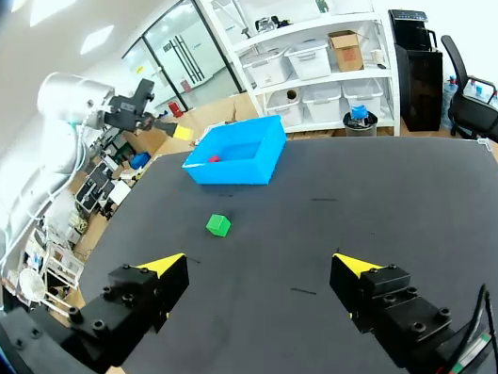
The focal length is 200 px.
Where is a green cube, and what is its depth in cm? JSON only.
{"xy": [219, 225], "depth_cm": 35.2}
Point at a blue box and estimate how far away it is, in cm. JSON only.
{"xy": [233, 154], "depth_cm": 54.4}
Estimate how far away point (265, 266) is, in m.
0.294
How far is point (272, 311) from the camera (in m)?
0.239
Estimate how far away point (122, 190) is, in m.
2.125
